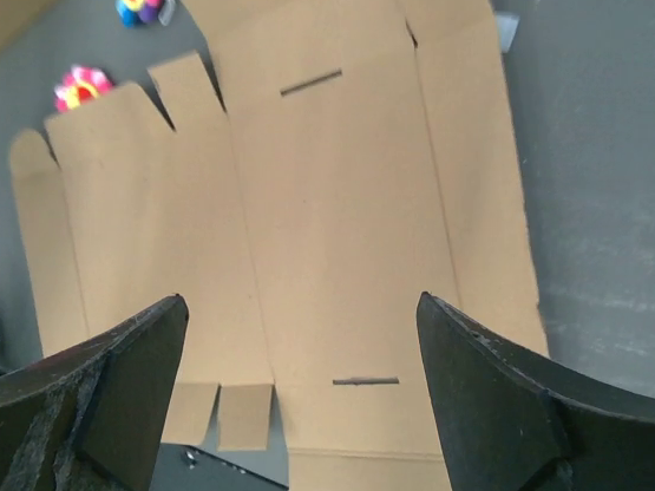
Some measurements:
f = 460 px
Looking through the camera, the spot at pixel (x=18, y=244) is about 567 mm away.
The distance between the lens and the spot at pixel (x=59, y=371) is 84 mm.
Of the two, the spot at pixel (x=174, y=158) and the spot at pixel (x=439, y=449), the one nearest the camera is the spot at pixel (x=439, y=449).
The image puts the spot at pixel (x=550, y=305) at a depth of 335 mm.
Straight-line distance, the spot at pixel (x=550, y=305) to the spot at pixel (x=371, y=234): 143 mm.
